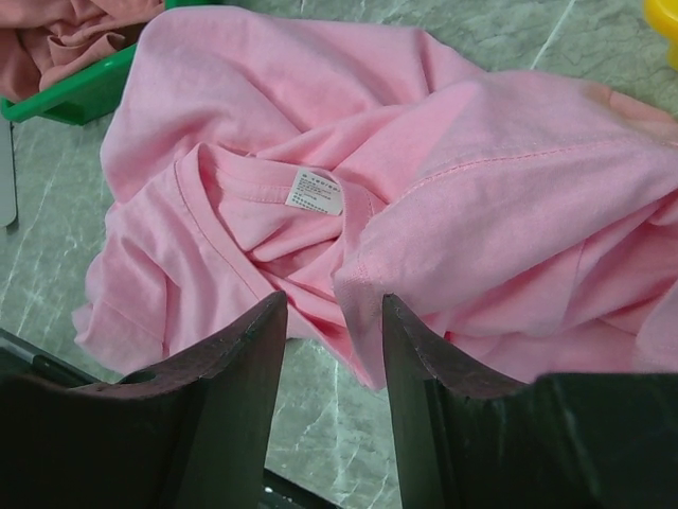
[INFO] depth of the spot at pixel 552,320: 16.4 cm
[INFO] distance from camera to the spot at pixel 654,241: 16.9 cm
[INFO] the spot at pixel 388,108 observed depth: 22.0 cm
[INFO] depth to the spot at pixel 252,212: 25.2 cm
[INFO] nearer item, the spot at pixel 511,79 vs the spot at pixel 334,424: the spot at pixel 511,79
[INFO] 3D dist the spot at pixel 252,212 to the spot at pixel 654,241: 20.2 cm
